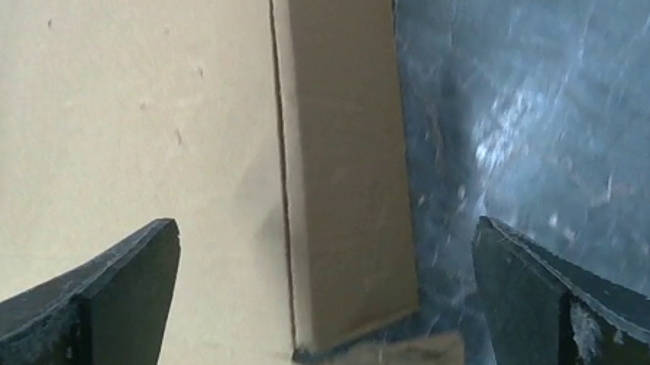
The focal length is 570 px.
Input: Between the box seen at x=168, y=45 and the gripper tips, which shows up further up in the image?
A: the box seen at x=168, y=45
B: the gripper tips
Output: A
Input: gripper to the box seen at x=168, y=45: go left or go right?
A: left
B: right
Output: A
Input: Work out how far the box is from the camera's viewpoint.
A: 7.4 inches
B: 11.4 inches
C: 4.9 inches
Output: A
